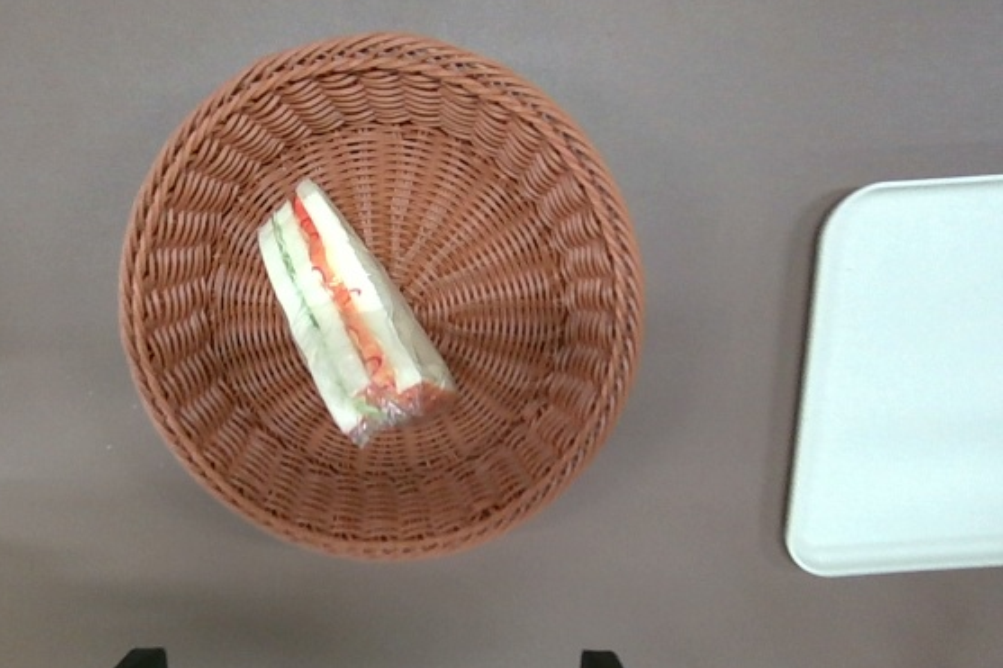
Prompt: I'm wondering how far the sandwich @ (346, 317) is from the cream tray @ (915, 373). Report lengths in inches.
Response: distance from the cream tray @ (915, 373) to the sandwich @ (346, 317) is roughly 14.8 in

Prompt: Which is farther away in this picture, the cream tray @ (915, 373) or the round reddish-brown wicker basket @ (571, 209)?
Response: Comparing how far the cream tray @ (915, 373) and the round reddish-brown wicker basket @ (571, 209) are from the camera, the farther is the cream tray.

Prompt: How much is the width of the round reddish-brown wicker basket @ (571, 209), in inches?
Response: The round reddish-brown wicker basket @ (571, 209) is roughly 11.3 in across.

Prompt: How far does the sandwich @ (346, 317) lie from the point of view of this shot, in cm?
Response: In camera coordinates, the sandwich @ (346, 317) has a depth of 34.0 cm.

